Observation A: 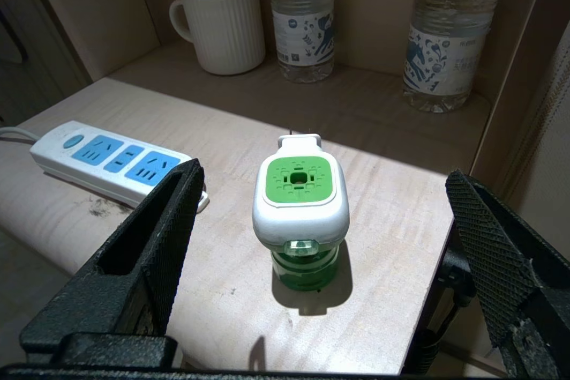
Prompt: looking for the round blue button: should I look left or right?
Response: left

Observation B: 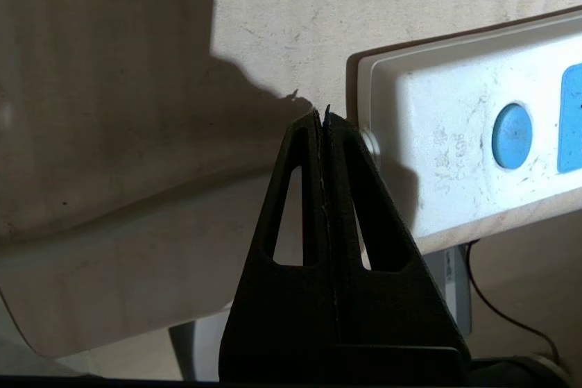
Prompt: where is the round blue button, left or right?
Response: right

